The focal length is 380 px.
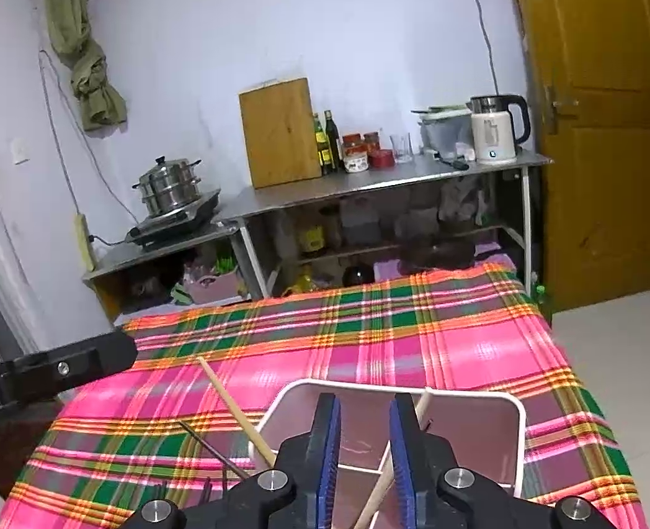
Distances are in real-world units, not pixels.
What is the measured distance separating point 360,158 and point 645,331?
141.8cm

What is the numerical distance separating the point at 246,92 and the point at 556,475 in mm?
1676

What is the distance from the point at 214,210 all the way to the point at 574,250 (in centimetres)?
148.7

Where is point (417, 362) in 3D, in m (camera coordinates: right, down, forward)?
(0.108, 0.114, 0.427)

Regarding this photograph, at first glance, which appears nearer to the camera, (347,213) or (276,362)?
(276,362)

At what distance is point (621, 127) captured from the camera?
1.120 m

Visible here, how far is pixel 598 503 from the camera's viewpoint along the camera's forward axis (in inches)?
7.56

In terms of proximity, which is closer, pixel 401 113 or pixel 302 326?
pixel 302 326

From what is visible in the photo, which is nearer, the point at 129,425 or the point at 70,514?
the point at 70,514

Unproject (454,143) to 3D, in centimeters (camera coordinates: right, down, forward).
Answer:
(48.5, -47.7, 136.9)

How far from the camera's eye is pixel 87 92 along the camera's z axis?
1395mm

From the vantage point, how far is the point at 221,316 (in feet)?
2.161

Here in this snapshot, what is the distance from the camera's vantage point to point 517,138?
1156mm

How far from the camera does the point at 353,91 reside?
1.512 m

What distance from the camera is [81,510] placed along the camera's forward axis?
0.314m

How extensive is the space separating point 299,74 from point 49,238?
120.2 centimetres

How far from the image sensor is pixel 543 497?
22.2 cm

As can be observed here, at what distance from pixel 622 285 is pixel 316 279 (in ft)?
4.790

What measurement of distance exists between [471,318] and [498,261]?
94.8cm

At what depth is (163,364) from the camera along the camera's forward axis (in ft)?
1.868

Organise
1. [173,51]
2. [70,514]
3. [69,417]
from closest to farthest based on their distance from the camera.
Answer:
[70,514]
[69,417]
[173,51]

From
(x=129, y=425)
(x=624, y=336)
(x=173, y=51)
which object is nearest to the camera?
(x=129, y=425)

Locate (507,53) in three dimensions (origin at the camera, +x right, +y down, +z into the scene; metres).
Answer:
(0.771, -0.966, 1.373)
